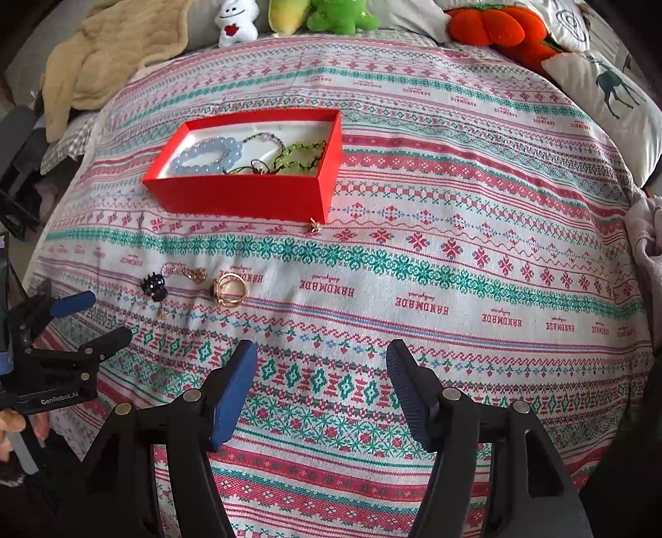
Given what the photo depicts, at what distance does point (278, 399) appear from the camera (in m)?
0.150

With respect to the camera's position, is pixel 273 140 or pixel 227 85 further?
pixel 227 85

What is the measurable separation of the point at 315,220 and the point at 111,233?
0.248m

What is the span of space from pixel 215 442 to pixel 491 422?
0.088m

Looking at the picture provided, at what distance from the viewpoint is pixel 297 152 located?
0.660 feet

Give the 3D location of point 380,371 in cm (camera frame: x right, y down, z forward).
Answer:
(3.9, 6.3, 16.5)

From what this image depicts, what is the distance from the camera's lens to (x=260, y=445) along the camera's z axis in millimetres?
139

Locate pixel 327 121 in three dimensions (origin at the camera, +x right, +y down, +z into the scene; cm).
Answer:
(0.3, -14.9, 20.7)

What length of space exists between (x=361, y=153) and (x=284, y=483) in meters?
0.300

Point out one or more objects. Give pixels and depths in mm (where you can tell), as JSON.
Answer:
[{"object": "turquoise gold ring", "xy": [230, 289]}, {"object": "blue bead bracelet", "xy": [211, 155]}, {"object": "patterned cloth", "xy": [455, 248], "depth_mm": 184}, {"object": "orange plush", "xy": [492, 25]}, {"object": "beige blanket", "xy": [108, 54]}, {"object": "red box", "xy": [235, 194], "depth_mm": 195}]

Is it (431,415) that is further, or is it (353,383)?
(353,383)

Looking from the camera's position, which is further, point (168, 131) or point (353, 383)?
point (168, 131)

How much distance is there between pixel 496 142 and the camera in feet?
0.781

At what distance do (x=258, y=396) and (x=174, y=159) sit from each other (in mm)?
239

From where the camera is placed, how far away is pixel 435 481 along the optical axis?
0.042 meters

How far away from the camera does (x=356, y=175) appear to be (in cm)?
23.5

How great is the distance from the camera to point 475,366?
0.159m

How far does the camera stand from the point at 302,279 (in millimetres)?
193
